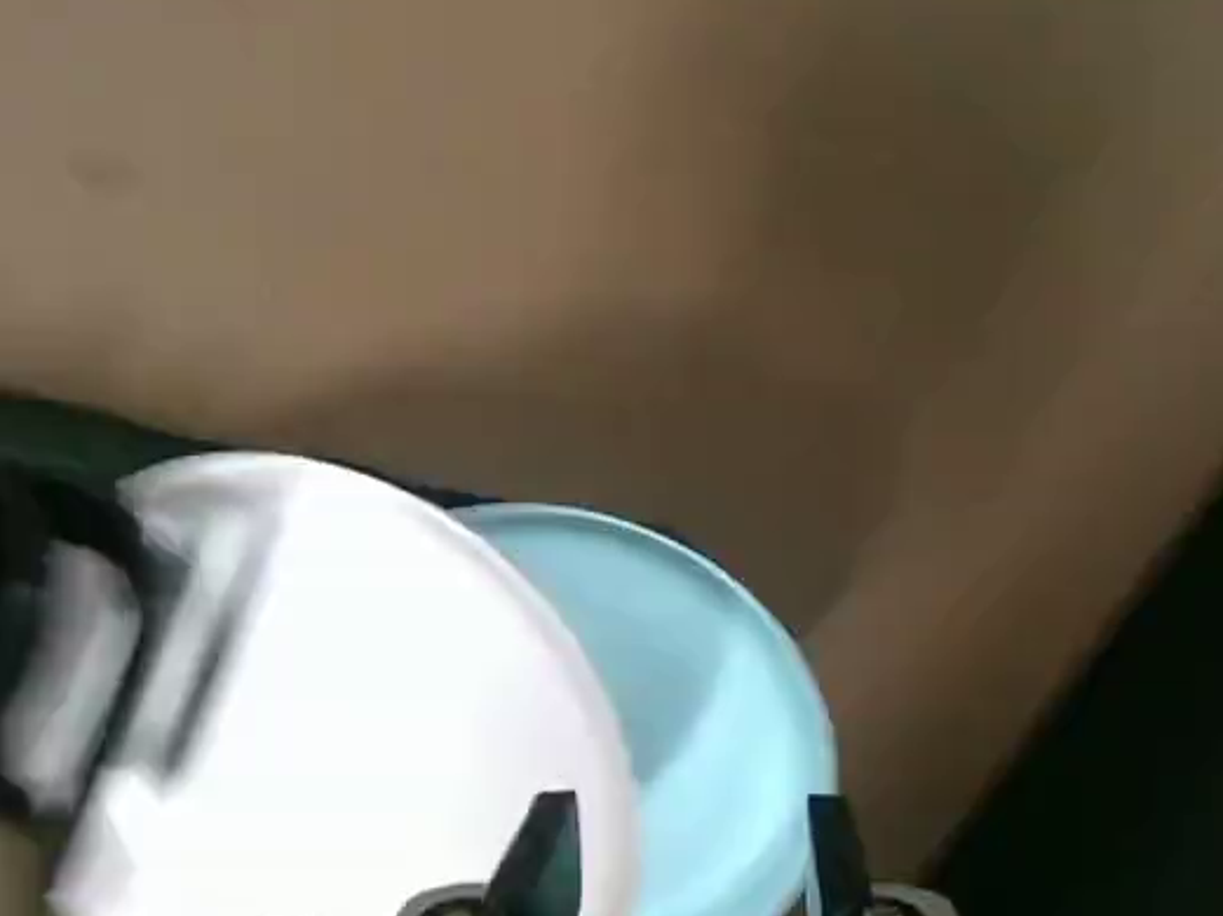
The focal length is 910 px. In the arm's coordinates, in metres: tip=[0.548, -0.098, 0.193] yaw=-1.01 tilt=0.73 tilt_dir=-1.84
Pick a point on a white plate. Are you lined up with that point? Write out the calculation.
White plate: pixel (381, 722)
Spot straight below the gripper: (546, 601)
Offset right in the picture ~ -0.041 m
Offset up in the picture ~ -0.035 m
Picture right, in the arm's axes = (cos(yaw), sin(yaw)) = (cos(-1.01), sin(-1.01)) = (0.532, -0.847)
Picture up, in the arm's axes = (-sin(yaw), cos(yaw)) = (0.847, 0.532)
Move = offset right * picture right + offset up * picture up = -0.041 * (0.532, -0.847) + (-0.035) * (0.847, 0.532) = (-0.051, 0.016) m
New position = tip + move = (0.548, -0.098) + (-0.051, 0.016) = (0.497, -0.082) m
Distance to move = sqrt((-0.051)**2 + 0.016**2) = 0.053 m
Lined up (within 0.02 m)? 0.053 >= 0.02, so no
